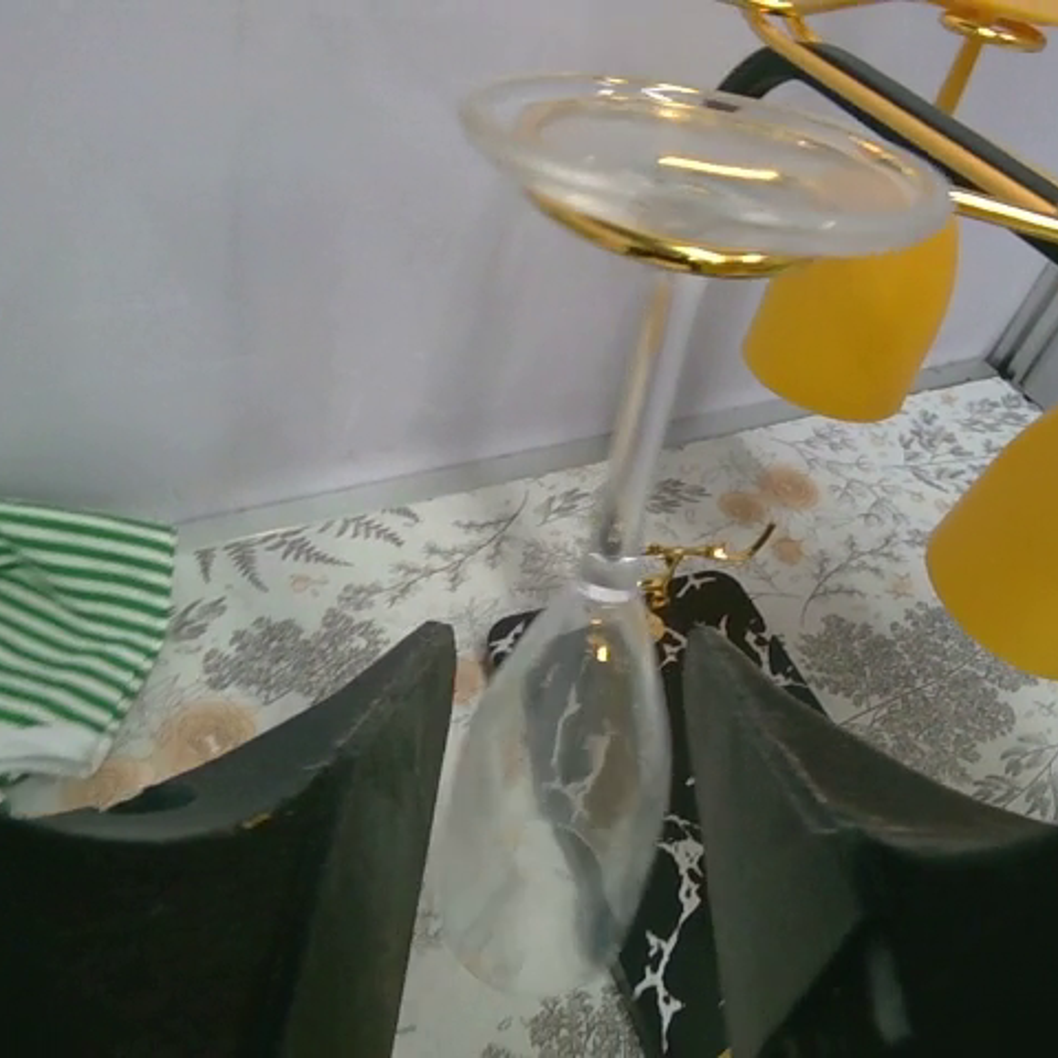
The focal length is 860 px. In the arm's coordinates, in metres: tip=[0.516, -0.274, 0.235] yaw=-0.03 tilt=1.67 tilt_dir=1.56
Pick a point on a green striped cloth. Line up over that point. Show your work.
Green striped cloth: pixel (18, 618)
Where the gripper would land: (445, 1034)
Error right in the picture ≈ -0.199 m
Error up in the picture ≈ 0.144 m
Picture right, in the arm's axes = (cos(yaw), sin(yaw)) = (cos(-0.03), sin(-0.03)) = (1.000, -0.030)
Picture up, in the arm's axes = (-sin(yaw), cos(yaw)) = (0.030, 1.000)
Move = error right · picture right + error up · picture up = -0.199 · (1.000, -0.030) + 0.144 · (0.030, 1.000) = (-0.195, 0.150) m
Target = tip + move = (0.516, -0.274) + (-0.195, 0.150) = (0.321, -0.124) m
Length of the move = √((-0.195)² + 0.150²) = 0.246 m
Lined up before moving (within 0.02 m)? 0.246 ≥ 0.02, so no
